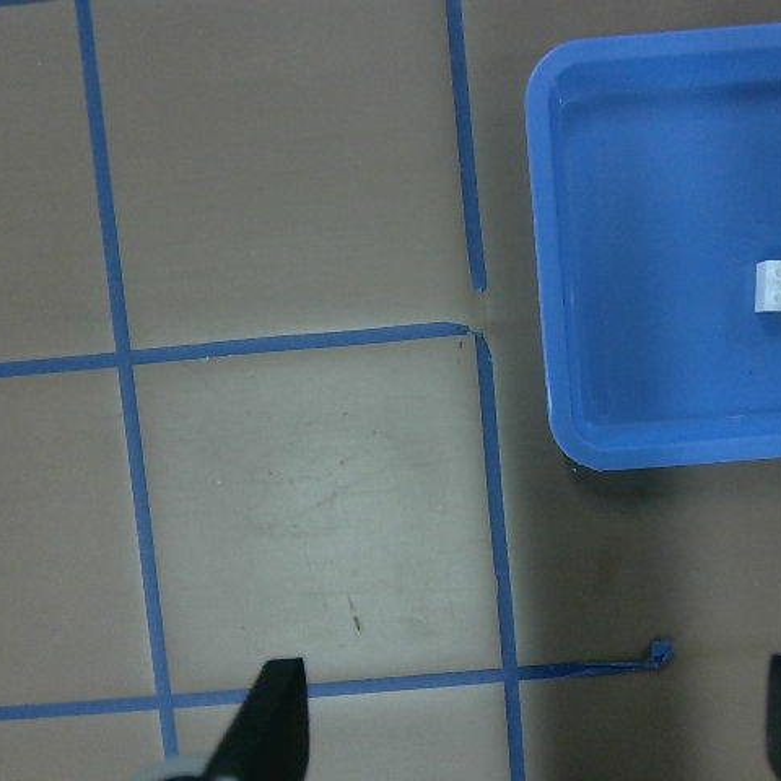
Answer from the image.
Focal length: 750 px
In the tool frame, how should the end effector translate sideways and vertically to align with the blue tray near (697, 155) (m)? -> right by 0.128 m and up by 0.177 m
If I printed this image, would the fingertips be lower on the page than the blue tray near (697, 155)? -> yes
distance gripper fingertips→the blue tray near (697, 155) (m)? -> roughly 0.415 m
